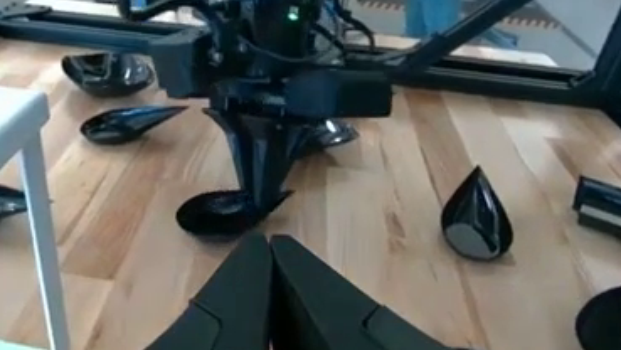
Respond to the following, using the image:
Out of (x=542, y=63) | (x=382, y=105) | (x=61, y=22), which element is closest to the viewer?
(x=382, y=105)

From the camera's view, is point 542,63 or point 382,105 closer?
point 382,105

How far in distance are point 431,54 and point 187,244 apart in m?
0.43

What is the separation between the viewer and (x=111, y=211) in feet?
1.30

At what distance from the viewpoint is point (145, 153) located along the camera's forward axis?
18.54 inches

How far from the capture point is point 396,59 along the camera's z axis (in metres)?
0.69

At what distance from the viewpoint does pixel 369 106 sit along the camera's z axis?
34.9cm

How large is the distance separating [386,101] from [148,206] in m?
0.19

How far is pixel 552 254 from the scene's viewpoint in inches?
17.29

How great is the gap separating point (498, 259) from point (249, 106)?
21.7 centimetres

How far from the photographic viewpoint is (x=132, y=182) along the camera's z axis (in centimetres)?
43.3

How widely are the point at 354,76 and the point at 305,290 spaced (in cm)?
27.1

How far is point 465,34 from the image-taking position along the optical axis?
2.199 feet

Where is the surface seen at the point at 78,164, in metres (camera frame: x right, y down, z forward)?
(-0.198, -0.009, 0.441)

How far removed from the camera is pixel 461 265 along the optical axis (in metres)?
0.41

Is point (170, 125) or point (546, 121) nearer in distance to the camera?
point (170, 125)

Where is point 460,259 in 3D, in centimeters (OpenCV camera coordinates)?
(10.6, 6.2, 41.7)

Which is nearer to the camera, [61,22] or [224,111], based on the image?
[224,111]

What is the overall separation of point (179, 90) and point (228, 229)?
10.9 centimetres

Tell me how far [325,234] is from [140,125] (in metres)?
0.20

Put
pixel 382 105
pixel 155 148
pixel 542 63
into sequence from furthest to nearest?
pixel 542 63 > pixel 155 148 > pixel 382 105

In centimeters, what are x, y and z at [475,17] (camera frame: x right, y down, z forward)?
(18.7, -18.2, 66.3)

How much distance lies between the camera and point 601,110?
70.0cm
